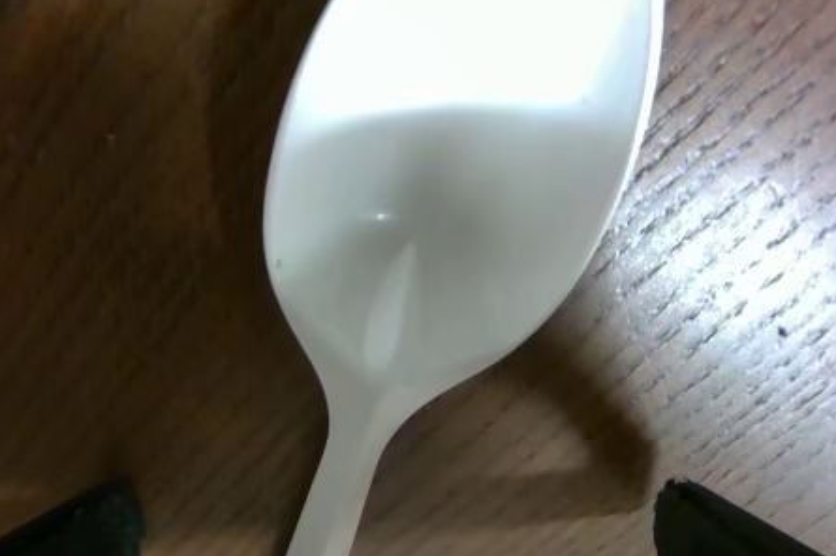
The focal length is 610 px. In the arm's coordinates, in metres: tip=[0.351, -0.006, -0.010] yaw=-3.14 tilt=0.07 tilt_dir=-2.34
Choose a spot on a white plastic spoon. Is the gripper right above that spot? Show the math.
White plastic spoon: pixel (468, 109)
Going straight down, the gripper lands at: (384, 501)
Error right in the image ≈ 0.009 m
Error up in the image ≈ 0.061 m
Image right, in the arm's axes = (cos(yaw), sin(yaw)) = (cos(-3.14), sin(-3.14)) = (-1.000, -0.002)
Image up, in the arm's axes = (-sin(yaw), cos(yaw)) = (0.002, -1.000)
Move = error right × image right + error up × image up = 0.009 × (-1.000, -0.002) + 0.061 × (0.002, -1.000) = (-0.009, -0.061) m
Goal = tip + move = (0.351, -0.006) + (-0.009, -0.061) = (0.342, -0.067) m
Distance to move = √((-0.009)² + (-0.061)²) = 0.062 m
Lined up (within 0.02 m)? 0.062 ≥ 0.02, so no
